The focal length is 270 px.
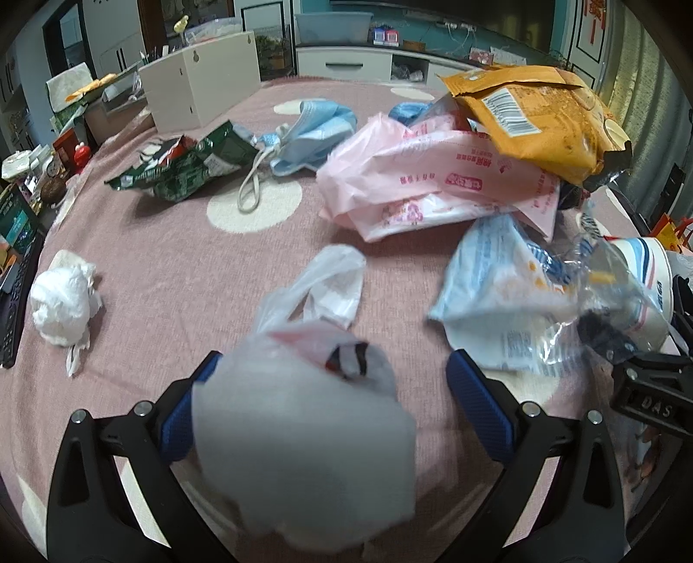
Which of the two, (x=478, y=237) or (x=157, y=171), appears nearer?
(x=478, y=237)

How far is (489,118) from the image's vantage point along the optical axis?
0.091 meters

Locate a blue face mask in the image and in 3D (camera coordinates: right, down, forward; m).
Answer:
(312, 134), at (-0.017, -0.102, 0.166)

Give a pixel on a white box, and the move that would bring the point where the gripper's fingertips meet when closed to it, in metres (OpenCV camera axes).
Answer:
(199, 82), offset (-0.174, -0.287, 0.106)

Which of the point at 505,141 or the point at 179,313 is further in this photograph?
the point at 179,313

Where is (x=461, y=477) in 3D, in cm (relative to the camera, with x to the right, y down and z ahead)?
(5.4, 8.5, 8.3)

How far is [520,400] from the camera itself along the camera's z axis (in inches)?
3.94

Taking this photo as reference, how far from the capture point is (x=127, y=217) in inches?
7.05

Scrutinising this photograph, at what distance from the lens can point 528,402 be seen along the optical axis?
6.3cm

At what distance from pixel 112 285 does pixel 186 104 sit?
259 mm

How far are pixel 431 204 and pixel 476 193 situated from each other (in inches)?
0.99

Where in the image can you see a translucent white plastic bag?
[303, 416]

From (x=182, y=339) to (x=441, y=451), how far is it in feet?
0.441

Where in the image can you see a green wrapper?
[191, 164]

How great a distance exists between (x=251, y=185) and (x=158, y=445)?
18.4 centimetres

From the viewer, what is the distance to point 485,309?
105 mm

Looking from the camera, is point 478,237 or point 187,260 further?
point 187,260

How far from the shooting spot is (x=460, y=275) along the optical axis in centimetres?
12.1

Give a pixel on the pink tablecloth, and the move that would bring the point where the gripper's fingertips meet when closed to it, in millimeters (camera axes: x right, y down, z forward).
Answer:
(182,268), offset (-95, -42, 15)

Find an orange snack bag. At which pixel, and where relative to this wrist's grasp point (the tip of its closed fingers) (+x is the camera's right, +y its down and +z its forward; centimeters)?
(537, 117), offset (9.8, -11.4, -4.7)

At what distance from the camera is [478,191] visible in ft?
0.367

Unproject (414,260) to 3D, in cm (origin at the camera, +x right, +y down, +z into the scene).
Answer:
(4.4, -1.2, 14.8)

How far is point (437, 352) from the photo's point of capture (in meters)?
0.118
